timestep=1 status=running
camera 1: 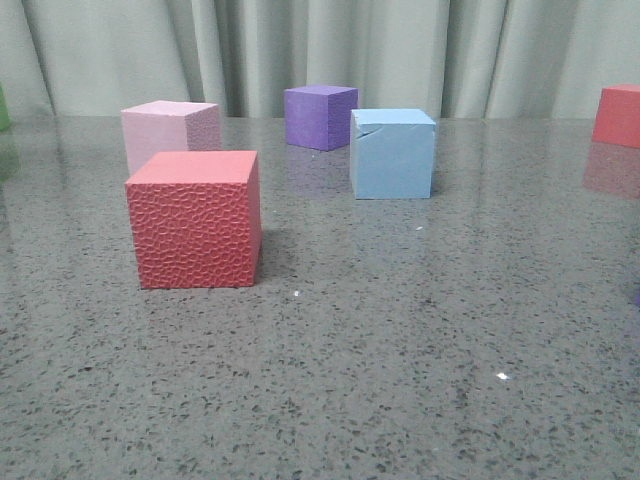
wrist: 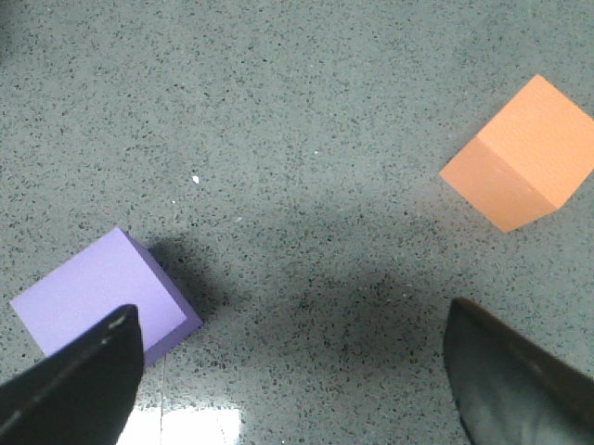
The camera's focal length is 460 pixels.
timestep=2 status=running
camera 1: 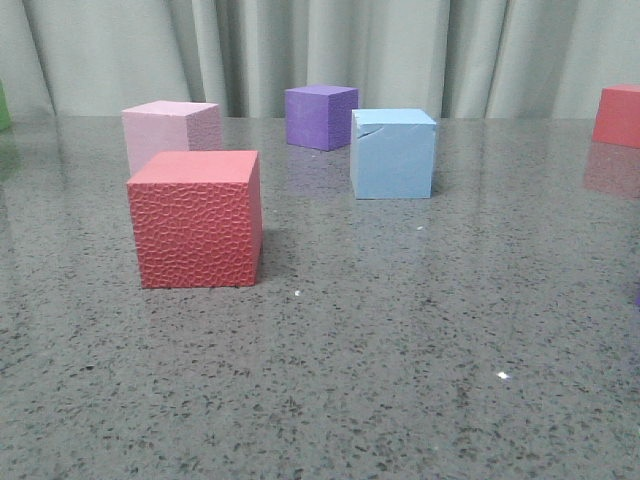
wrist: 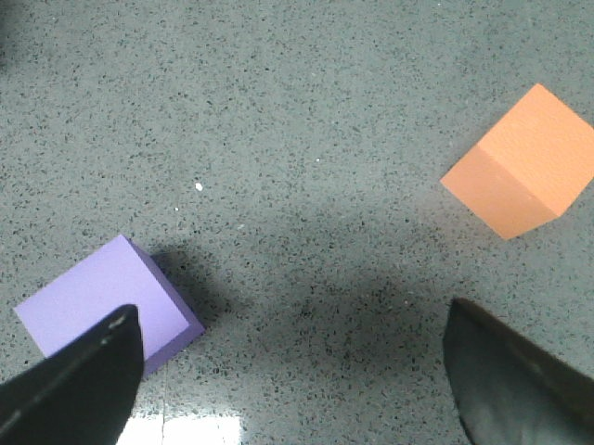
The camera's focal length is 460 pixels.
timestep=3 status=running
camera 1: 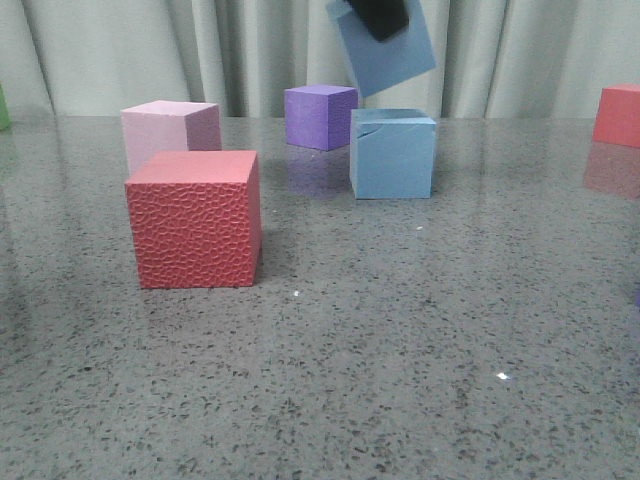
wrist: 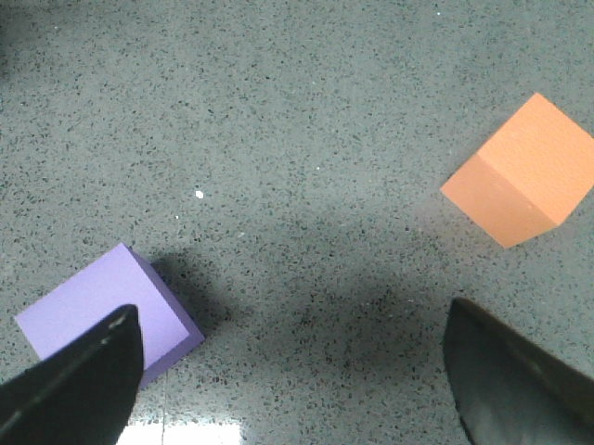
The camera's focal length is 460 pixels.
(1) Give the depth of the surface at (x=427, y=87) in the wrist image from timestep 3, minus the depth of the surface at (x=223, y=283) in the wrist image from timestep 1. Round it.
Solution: 6 cm
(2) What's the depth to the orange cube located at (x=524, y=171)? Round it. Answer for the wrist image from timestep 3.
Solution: about 26 cm
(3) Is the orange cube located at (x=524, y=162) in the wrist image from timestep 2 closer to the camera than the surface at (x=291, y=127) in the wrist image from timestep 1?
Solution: yes
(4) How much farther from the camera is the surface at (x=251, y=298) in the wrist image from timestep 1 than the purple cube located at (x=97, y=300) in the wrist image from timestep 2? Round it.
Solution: 6 cm
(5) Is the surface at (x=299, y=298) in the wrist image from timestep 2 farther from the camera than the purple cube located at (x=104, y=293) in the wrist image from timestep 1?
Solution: yes
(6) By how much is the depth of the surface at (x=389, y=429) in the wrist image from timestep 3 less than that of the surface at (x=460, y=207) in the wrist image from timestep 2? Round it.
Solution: 4 cm
